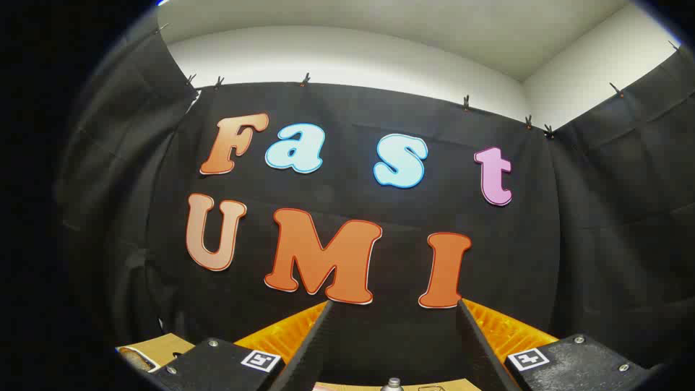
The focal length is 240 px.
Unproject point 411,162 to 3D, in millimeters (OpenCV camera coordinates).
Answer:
(243, -146, 883)

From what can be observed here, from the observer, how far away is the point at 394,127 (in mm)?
972

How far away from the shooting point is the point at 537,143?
3.333 feet

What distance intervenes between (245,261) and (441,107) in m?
1.17

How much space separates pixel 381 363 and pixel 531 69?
331.3cm

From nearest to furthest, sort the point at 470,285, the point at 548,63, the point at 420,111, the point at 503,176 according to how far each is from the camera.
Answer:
the point at 470,285, the point at 503,176, the point at 420,111, the point at 548,63

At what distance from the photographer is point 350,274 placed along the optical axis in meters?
0.71

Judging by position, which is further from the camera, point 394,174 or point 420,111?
point 420,111

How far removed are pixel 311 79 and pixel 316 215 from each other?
3.956ft

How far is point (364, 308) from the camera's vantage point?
2.215 feet

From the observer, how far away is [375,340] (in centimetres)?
63.3

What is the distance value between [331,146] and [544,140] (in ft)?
4.09

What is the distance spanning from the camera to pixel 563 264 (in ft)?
2.36

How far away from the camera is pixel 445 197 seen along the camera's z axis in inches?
32.60

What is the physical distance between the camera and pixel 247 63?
1.79m

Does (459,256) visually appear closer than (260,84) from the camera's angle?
Yes

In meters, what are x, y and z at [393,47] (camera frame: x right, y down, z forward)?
(0.365, -1.768, 1.972)

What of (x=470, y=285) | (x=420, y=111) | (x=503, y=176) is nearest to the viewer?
(x=470, y=285)

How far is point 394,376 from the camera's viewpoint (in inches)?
22.73

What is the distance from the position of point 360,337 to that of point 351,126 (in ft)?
3.02

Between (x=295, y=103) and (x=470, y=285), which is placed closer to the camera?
(x=470, y=285)

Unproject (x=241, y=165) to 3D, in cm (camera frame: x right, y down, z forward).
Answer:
(-44.4, -14.4, 91.0)

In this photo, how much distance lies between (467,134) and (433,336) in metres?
1.00
